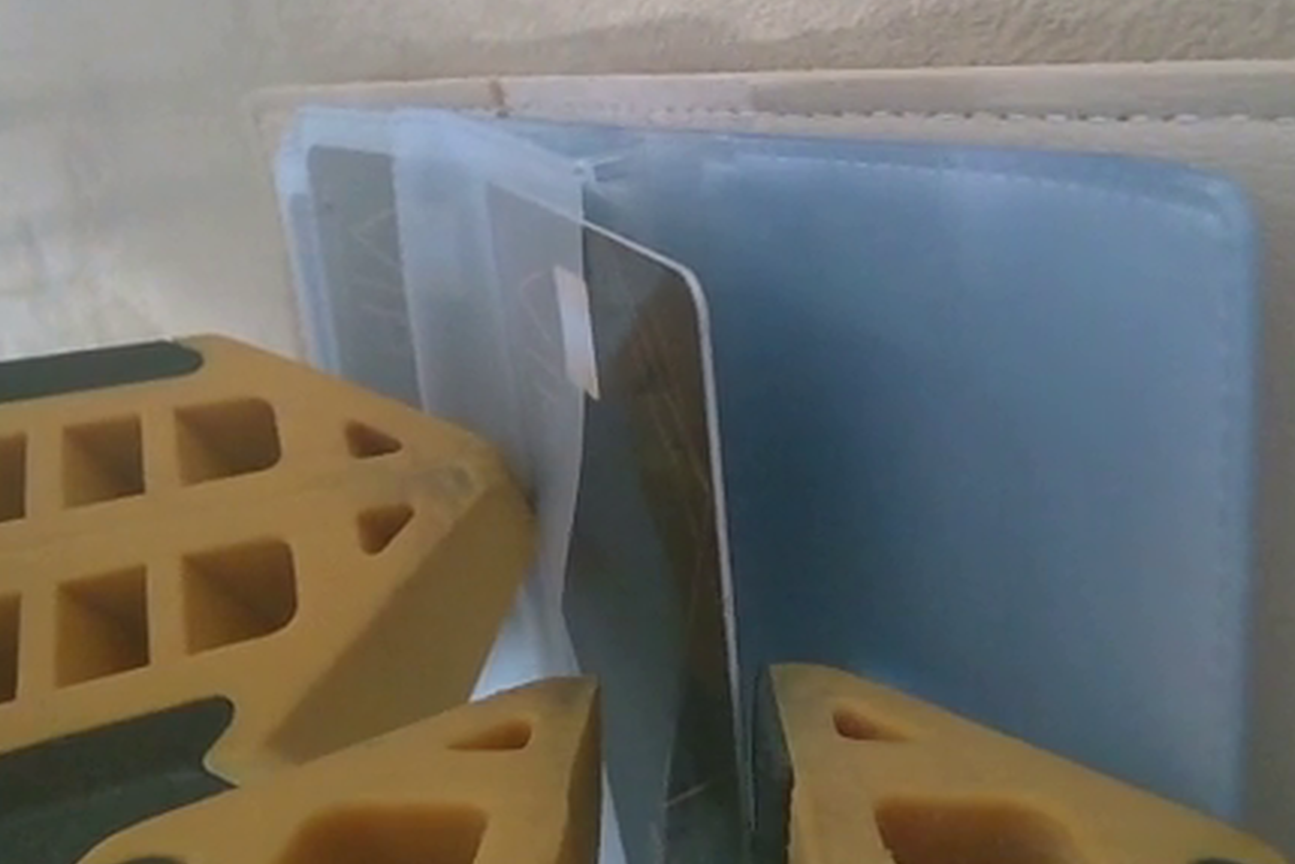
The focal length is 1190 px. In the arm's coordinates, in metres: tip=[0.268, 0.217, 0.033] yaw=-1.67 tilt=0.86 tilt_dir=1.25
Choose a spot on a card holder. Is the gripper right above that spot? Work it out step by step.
Card holder: at (1018, 487)
Spot straight below the gripper: (711, 710)
Error right in the picture: about 0.014 m
Error up in the picture: about 0.019 m
Picture right, in the arm's axes = (cos(yaw), sin(yaw)) = (cos(-1.67), sin(-1.67)) = (-0.099, -0.995)
Picture up, in the arm's axes = (-sin(yaw), cos(yaw)) = (0.995, -0.099)
Move = error right * picture right + error up * picture up = 0.014 * (-0.099, -0.995) + 0.019 * (0.995, -0.099) = (0.018, -0.016) m
Goal = tip + move = (0.268, 0.217) + (0.018, -0.016) = (0.286, 0.201) m
Distance to move = sqrt(0.018^2 + (-0.016)^2) = 0.024 m
Lined up (within 0.02 m)? 0.024 >= 0.02, so no
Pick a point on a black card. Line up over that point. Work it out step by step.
Black card: at (650, 545)
Spot straight below the gripper: (711, 710)
Error right in the picture: about -0.010 m
Error up in the picture: about 0.010 m
Picture right, in the arm's axes = (cos(yaw), sin(yaw)) = (cos(-1.67), sin(-1.67)) = (-0.099, -0.995)
Picture up, in the arm's axes = (-sin(yaw), cos(yaw)) = (0.995, -0.099)
Move = error right * picture right + error up * picture up = -0.010 * (-0.099, -0.995) + 0.010 * (0.995, -0.099) = (0.011, 0.009) m
Goal = tip + move = (0.268, 0.217) + (0.011, 0.009) = (0.279, 0.226) m
Distance to move = sqrt(0.011^2 + 0.009^2) = 0.014 m
Lined up before moving (within 0.02 m)? 0.014 < 0.02, so yes
